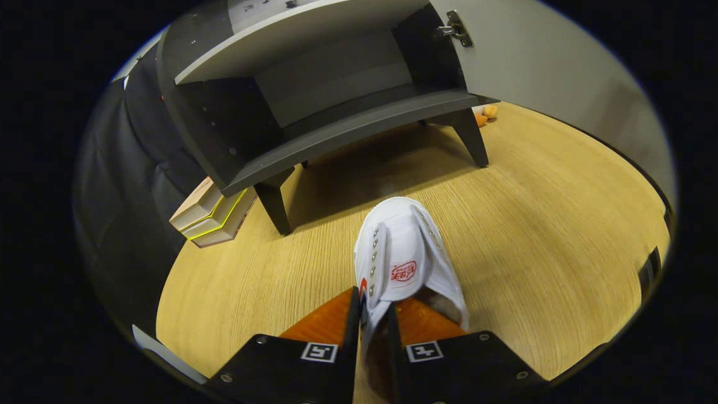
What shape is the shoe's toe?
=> Rounded
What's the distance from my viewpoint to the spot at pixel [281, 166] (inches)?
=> 7.8 in.
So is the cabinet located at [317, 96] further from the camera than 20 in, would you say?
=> Nope.
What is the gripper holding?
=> A white shoe
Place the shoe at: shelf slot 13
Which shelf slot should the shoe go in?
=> The shoe should go in shelf slot 13.
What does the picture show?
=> A gripper holds a white shoe above a wood-look surface, with a dark open cabinet on legs behind it and a pale and yellow stack to the left.
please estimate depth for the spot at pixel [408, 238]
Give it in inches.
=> 5.1 in.
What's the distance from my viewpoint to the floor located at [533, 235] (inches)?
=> 5.8 in.
